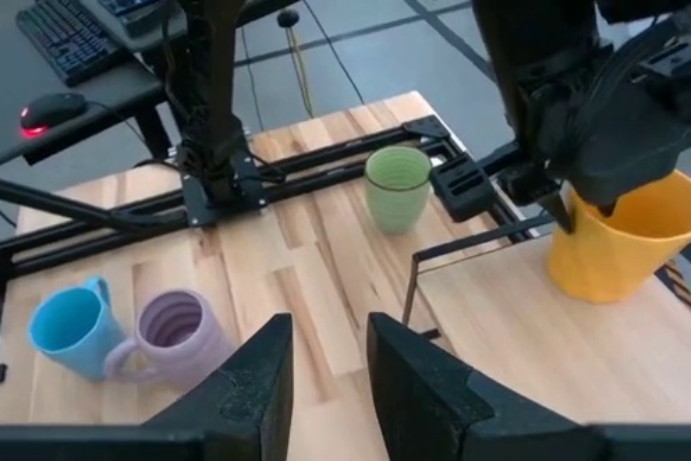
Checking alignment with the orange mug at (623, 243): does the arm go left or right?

right

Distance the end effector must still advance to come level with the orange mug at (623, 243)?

21.3 cm

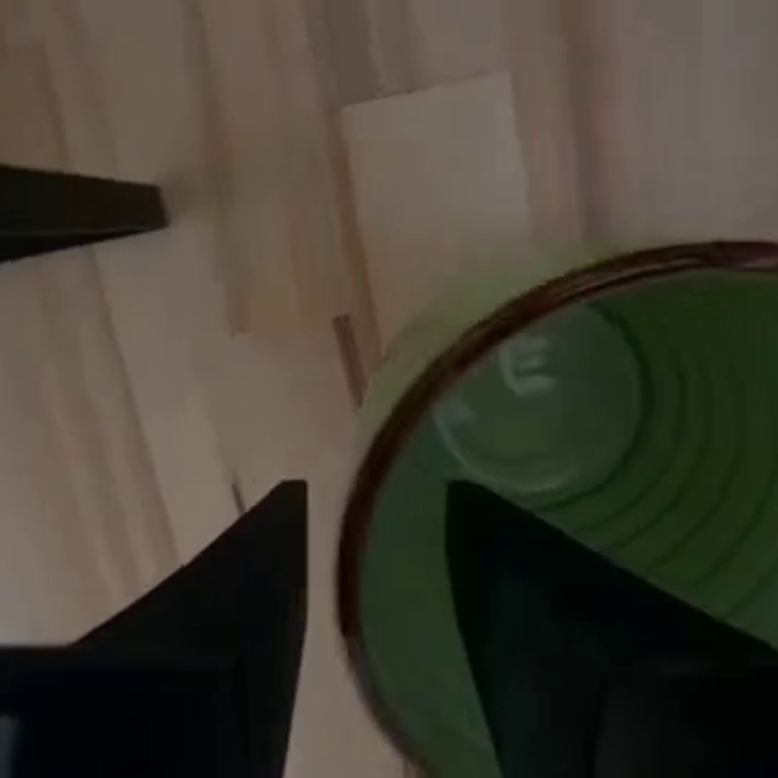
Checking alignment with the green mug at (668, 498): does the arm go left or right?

right

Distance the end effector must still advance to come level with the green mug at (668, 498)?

2.8 cm

